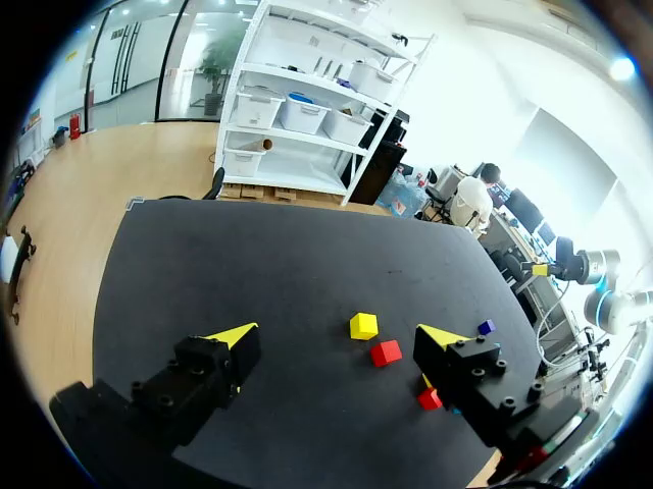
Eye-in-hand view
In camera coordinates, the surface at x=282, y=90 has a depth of 1.36 m.
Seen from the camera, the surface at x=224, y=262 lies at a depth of 0.30 m.
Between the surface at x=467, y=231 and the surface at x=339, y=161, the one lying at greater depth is the surface at x=339, y=161.
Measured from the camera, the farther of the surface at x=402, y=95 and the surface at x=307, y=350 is the surface at x=402, y=95.
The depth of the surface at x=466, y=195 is 1.83 m.
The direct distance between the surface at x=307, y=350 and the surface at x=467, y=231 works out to 0.89 m.
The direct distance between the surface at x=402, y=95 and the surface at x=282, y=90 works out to 0.95 m.
